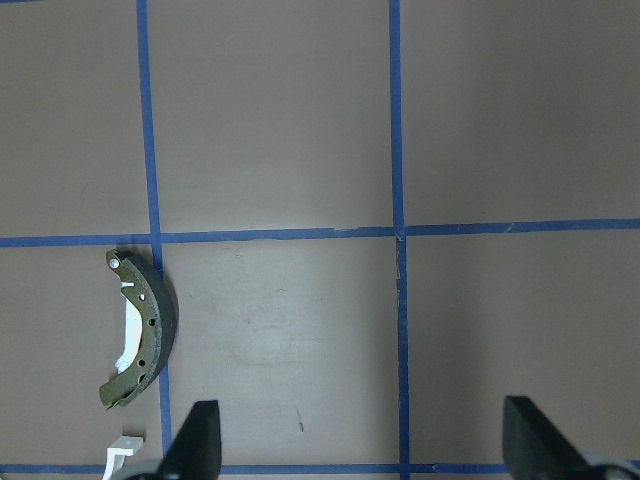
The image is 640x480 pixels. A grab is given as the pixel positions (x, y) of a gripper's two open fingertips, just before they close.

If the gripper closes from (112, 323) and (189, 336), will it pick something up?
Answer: Yes

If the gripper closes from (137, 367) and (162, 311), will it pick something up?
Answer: No

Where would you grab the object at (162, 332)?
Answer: [[119, 326], [183, 333]]

